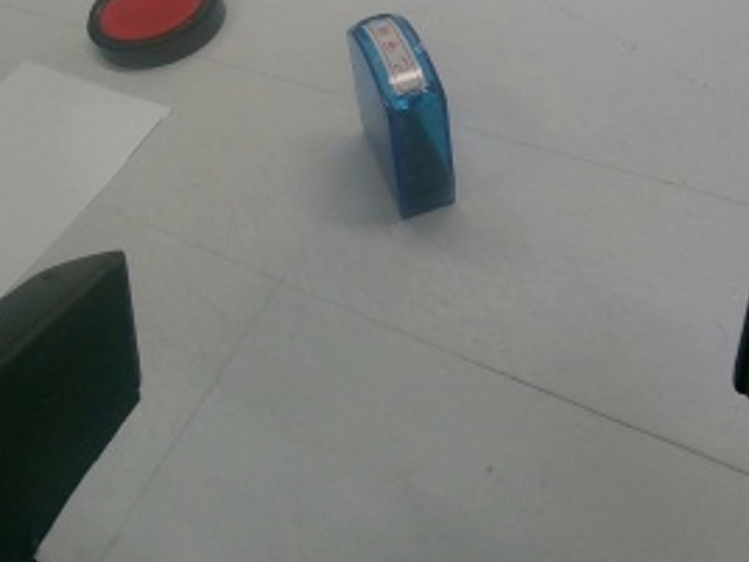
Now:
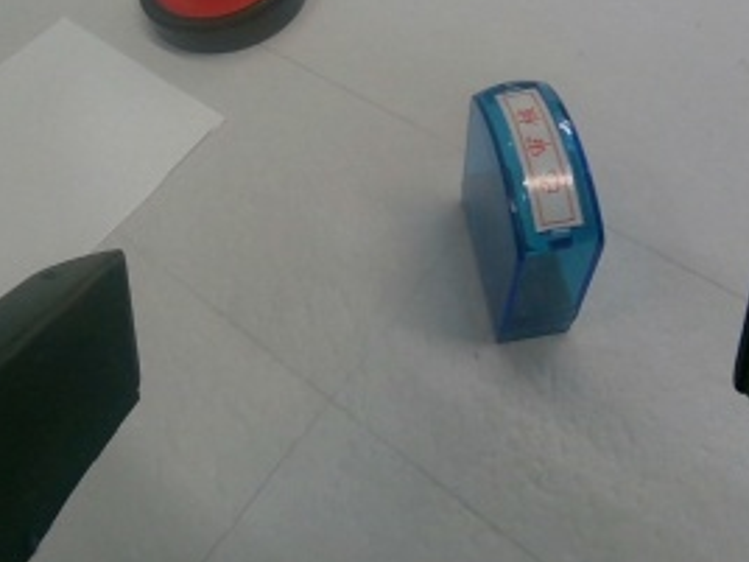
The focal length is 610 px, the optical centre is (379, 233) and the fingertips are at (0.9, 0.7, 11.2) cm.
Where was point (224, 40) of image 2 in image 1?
[163, 54]
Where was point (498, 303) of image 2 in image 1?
[392, 178]
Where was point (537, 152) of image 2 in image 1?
[391, 49]
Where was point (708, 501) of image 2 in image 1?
[569, 290]
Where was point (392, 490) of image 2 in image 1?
[337, 331]
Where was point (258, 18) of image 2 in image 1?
[189, 32]
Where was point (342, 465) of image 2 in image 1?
[296, 322]
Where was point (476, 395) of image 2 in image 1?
[392, 257]
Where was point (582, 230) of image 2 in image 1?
[429, 92]
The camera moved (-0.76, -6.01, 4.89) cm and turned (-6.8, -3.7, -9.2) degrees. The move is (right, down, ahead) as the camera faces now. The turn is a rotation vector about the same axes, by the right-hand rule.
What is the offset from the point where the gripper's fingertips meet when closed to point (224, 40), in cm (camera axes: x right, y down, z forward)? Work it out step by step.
In image 1: (163, 54)
Lens distortion: small
Corrected for the turn = (163, 54) rotated by (6.8, 3.7, 9.2) degrees = (235, -54)
Shift in y = -54 - 40 = -94 px
Pixels from centre = -54 - 233 = -287 px
Depth = (focal length × move down - pixels from centre × move ahead) / shift = (610 × (-6.01) - (-287) × 4.89) / (-94) = (-3666.1 - (-1403.43)) / (-94) = -2262.67 / (-94) = 24.1 cm
Right of the camera = (x - centre x) × depth / focal length = (224 - 379) × 24.1 / 610 = -6.1 cm
Down from the camera = (y - centre y) × depth / focal length = (40 - 233) × 24.1 / 610 = -7.6 cm
Offset = (right, down, depth) - fingertips = (-6.1, -7.6, 24.1) - (0.9, 0.7, 11.2) = (-7.0, -8.3, 12.9) cm
Would closing now pinch that exact spot? no
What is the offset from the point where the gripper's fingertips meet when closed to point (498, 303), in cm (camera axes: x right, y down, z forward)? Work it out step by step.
In image 1: (392, 178)
Lens distortion: small
Corrected for the turn = (392, 178) rotated by (6.8, 3.7, 9.2) degrees = (447, 110)
Shift in y = 110 - 303 = -193 px
Pixels from centre = 110 - 233 = -123 px
Depth = (focal length × move down - pixels from centre × move ahead) / shift = (610 × (-6.01) - (-123) × 4.89) / (-193) = (-3666.1 - (-601.47)) / (-193) = -3064.63 / (-193) = 15.9 cm
Right of the camera = (x - centre x) × depth / focal length = (498 - 379) × 15.9 / 610 = 3.1 cm
Down from the camera = (y - centre y) × depth / focal length = (303 - 233) × 15.9 / 610 = 1.8 cm
Offset = (right, down, depth) - fingertips = (3.1, 1.8, 15.9) - (0.9, 0.7, 11.2) = (2.2, 1.1, 4.7) cm
Would closing now pinch that exact spot? no
